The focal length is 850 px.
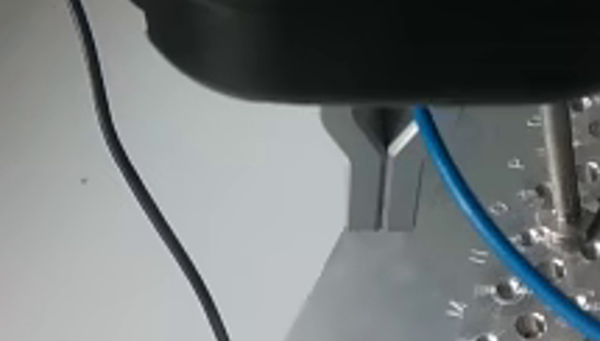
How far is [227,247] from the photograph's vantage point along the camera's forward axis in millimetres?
1200

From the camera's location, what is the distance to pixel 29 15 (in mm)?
1857

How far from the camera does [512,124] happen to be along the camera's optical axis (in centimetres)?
30.1

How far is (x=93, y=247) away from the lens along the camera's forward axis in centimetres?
132.3

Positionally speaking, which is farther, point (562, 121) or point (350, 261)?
point (350, 261)

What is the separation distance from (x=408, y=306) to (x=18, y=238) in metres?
1.232

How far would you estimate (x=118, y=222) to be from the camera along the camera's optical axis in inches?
52.90

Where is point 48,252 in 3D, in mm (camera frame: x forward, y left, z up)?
(1345, 395, -130)

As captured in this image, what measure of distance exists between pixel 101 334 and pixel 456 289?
3.314 feet

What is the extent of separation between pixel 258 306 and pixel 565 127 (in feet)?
3.007

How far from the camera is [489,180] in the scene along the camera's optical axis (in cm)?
28.7

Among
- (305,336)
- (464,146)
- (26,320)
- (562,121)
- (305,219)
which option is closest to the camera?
(562,121)

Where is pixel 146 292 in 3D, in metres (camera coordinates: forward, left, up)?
(1.224, 0.220, -0.174)

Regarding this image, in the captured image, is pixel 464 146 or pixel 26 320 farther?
pixel 26 320

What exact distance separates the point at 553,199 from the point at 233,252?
953mm

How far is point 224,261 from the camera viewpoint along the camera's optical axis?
1184mm

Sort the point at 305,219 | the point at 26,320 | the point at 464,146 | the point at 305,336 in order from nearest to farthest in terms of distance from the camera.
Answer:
the point at 305,336 → the point at 464,146 → the point at 305,219 → the point at 26,320

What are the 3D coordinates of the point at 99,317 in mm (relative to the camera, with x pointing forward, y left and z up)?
(1219, 287, -209)

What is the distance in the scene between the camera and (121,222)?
52.83 inches

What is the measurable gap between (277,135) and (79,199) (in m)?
0.358

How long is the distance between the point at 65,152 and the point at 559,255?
1340mm

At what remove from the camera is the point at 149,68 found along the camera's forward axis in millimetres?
1544
